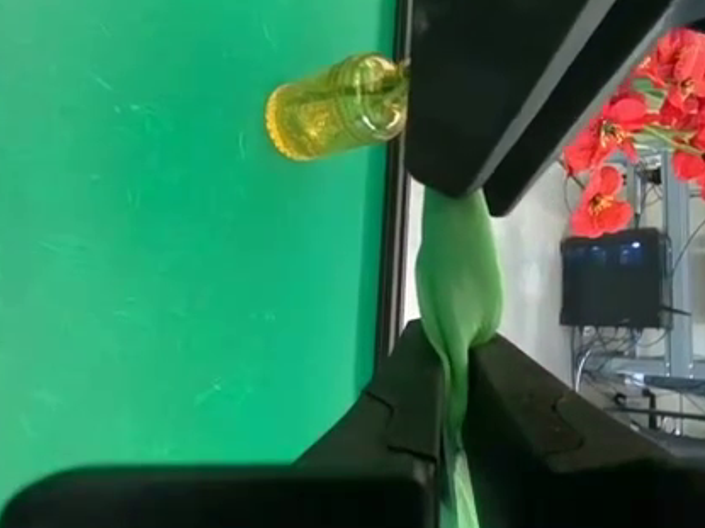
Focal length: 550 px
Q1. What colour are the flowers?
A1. The flowers are red.

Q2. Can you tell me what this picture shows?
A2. A close-up view shows dark gripper jaws holding something green and flexible beside a green surface with a yellow glass container on it, with red flowers and some equipment in the background.

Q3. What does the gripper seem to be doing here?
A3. It seems to be handling a flower by its green stem, perhaps to put it in or take it out of the yellow glass vessel.

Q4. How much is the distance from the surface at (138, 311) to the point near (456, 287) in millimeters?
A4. 306 millimetres

